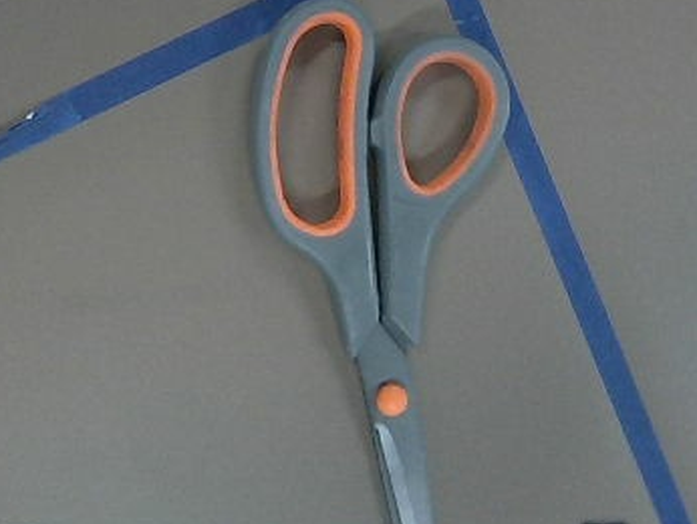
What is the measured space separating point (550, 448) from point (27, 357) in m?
0.168

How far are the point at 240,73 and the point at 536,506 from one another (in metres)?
0.169

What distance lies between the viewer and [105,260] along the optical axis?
267mm

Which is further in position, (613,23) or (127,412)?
(613,23)

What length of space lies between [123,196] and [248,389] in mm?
70

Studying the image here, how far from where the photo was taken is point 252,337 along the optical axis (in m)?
0.283

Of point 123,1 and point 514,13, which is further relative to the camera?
point 514,13

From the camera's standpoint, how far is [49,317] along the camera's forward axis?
0.264 meters

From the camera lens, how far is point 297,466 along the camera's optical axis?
29.2 centimetres

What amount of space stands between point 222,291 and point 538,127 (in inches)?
4.41

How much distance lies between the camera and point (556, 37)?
0.300 meters

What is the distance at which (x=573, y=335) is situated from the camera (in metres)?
0.314

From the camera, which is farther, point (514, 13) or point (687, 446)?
point (687, 446)

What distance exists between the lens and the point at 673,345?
32.5 cm

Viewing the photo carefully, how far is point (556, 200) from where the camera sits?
30.6 centimetres

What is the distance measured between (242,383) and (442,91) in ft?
0.354

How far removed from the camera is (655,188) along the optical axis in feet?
1.036

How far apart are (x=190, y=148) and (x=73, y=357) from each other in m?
0.070

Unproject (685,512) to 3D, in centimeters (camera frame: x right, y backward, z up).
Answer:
(11.2, -33.3, -8.3)

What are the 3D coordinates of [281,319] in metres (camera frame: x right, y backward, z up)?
(-0.021, -0.285, -0.017)

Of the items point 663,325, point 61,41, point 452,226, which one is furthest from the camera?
point 663,325

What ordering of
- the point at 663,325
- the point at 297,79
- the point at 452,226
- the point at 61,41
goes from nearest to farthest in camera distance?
the point at 61,41 → the point at 297,79 → the point at 452,226 → the point at 663,325

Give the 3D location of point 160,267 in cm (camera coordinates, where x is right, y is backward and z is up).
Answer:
(-5.5, -27.2, -0.2)
